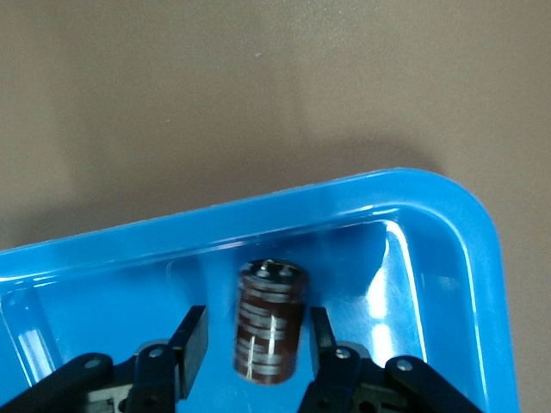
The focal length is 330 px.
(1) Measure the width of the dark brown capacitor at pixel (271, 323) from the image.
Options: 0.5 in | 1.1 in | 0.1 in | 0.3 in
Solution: 1.1 in
